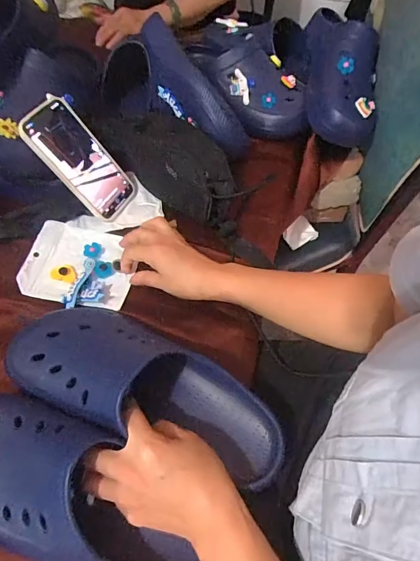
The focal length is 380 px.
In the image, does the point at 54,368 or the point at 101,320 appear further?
the point at 101,320

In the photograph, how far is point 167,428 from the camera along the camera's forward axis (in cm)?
34.7

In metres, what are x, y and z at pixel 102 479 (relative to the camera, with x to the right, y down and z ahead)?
(-0.093, 0.172, 0.327)

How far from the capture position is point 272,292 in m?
0.44

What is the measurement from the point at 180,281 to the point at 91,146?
0.25 m

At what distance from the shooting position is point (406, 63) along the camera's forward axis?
54.5 cm

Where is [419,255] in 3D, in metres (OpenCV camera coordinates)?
(0.170, -0.020, 0.307)

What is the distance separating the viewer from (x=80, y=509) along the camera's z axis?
320 mm

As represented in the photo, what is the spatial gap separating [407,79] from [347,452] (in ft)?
1.76

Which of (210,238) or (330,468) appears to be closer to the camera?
(330,468)

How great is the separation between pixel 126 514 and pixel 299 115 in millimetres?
611

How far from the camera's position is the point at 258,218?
0.56m

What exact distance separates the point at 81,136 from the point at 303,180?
0.38 m

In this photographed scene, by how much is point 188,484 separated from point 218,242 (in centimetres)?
31.6

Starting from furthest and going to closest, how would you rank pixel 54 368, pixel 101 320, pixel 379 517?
pixel 101 320 → pixel 54 368 → pixel 379 517

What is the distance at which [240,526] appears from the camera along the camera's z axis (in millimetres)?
300

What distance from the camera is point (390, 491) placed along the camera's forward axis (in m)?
0.22

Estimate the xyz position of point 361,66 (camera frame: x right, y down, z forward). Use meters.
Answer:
(0.246, -0.349, 0.614)

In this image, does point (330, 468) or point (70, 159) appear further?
point (70, 159)

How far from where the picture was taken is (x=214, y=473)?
0.32m

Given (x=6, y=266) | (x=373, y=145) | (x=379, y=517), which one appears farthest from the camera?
(x=373, y=145)

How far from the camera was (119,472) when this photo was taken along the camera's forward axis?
32.1 cm

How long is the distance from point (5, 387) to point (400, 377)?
404 millimetres
